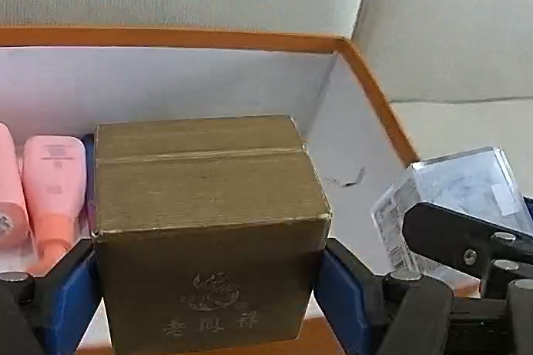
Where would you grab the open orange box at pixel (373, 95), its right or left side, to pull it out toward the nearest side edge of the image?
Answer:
right
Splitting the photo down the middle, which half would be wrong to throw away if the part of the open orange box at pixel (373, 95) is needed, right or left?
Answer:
right
